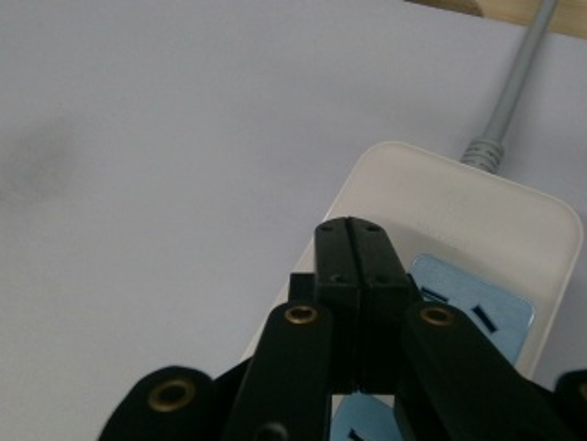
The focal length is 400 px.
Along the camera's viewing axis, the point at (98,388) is 152 mm out.
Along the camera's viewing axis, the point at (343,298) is 75 mm out.
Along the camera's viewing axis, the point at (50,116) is 220 mm out.
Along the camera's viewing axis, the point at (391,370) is 76 mm out.
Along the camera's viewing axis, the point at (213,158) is 182 mm out.
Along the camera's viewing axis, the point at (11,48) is 254 mm out.
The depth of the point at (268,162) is 175 mm.
